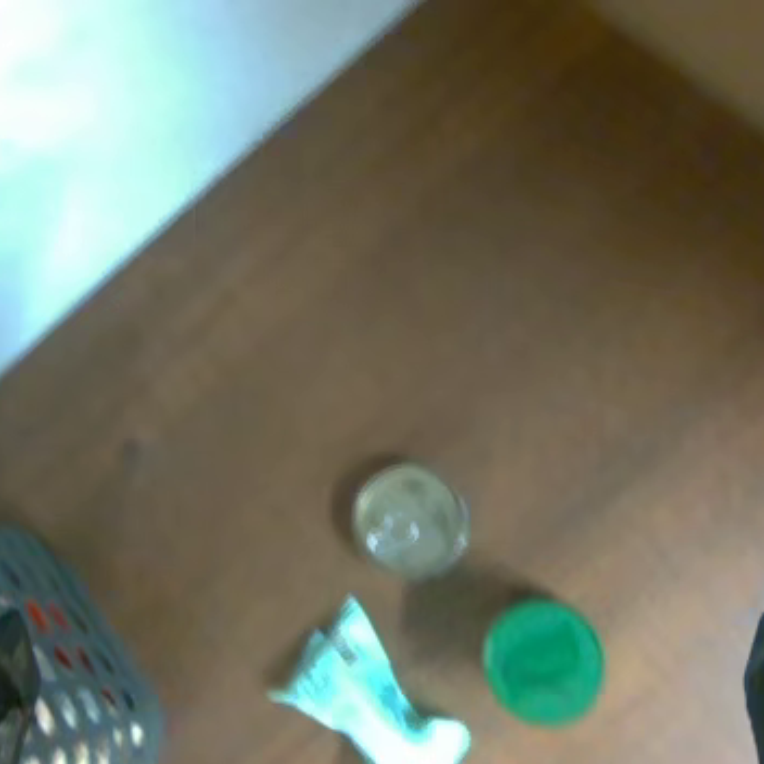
Can you estimate how wide the green-lidded jar at x=543, y=652 actually is in m? -> 0.064 metres
